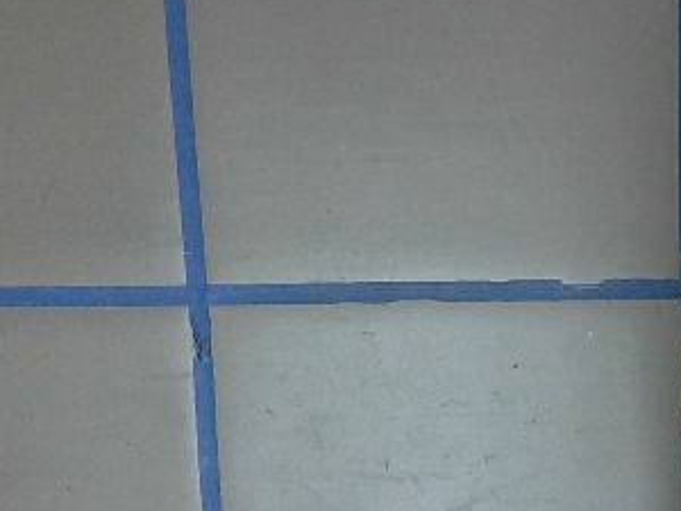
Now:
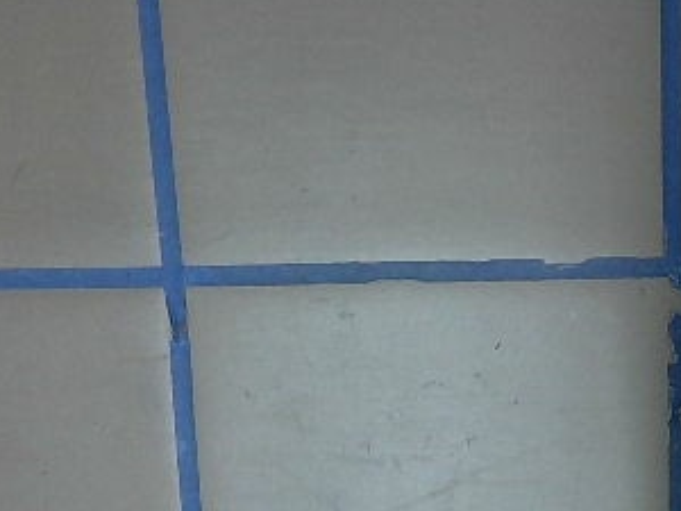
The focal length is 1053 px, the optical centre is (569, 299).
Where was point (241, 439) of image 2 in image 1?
[262, 456]
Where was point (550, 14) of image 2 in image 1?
[570, 39]
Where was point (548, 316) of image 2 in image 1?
[566, 336]
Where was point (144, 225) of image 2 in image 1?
[169, 245]
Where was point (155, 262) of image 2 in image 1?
[180, 280]
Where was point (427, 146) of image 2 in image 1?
[448, 168]
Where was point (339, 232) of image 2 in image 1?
[360, 252]
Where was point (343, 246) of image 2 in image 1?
[365, 266]
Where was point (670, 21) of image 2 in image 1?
out of view
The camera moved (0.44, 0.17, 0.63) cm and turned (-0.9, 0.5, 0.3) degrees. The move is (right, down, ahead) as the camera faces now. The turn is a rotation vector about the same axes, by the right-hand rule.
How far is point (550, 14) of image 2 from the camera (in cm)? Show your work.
Match in image 1: (570, 39)
Lens distortion: small
Corrected for the turn = (570, 39) rotated by (0.9, -0.5, -0.3) degrees = (559, 21)
Parallax in x = 559 - 550 = 9 px, too small to triangulate
Depth by eye ≈ 47.6 cm
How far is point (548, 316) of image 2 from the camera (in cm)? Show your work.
Match in image 1: (566, 336)
Lens distortion: small
Corrected for the turn = (566, 336) rotated by (0.9, -0.5, -0.3) degrees = (557, 319)
Parallax in x = 557 - 548 = 9 px, too small to triangulate
Depth by eye ≈ 49.9 cm
